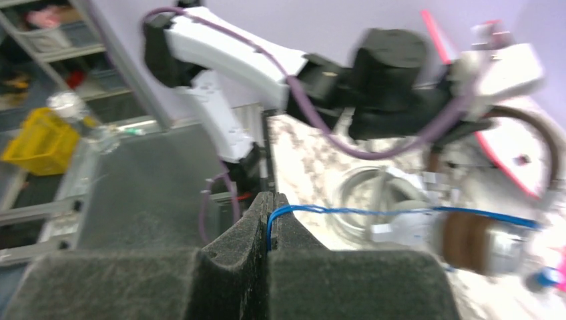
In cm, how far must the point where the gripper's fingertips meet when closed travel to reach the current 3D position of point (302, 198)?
55.7

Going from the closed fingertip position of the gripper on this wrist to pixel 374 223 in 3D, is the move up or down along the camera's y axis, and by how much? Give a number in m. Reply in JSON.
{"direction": "down", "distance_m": 0.104}

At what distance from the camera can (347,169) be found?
0.73 meters

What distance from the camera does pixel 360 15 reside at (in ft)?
2.35

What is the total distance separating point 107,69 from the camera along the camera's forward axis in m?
2.31

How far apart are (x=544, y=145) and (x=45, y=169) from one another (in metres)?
2.44

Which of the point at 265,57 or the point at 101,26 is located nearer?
the point at 265,57

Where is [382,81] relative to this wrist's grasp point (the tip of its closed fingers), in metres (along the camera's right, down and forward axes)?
(0.099, -0.096, 0.128)

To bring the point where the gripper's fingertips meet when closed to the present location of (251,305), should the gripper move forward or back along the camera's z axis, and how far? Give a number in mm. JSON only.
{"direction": "back", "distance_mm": 89}

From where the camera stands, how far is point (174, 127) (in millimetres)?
902

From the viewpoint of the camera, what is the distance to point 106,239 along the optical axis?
0.70 meters

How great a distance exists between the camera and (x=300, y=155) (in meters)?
0.78

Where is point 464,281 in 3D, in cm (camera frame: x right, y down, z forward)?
(34.5, 22.9, 54.7)

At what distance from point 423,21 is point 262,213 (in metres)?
0.83

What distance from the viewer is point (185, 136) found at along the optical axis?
87.3cm

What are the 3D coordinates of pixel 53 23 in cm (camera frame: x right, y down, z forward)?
(-153.6, -92.0, 190.3)

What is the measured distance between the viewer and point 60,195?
0.80m

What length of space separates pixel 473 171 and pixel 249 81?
59.2cm

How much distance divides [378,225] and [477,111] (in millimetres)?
325

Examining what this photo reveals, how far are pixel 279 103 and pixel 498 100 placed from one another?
22.9 cm

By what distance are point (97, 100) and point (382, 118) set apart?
8.841 feet

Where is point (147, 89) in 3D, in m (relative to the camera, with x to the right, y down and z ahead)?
(-0.380, -0.203, 0.800)

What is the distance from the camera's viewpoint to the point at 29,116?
2070 mm

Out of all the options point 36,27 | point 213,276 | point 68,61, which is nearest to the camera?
point 213,276

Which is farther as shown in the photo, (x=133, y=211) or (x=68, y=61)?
(x=68, y=61)

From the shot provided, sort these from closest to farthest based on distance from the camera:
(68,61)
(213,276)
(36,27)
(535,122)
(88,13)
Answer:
(213,276) → (535,122) → (88,13) → (36,27) → (68,61)

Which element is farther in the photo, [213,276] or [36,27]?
[36,27]
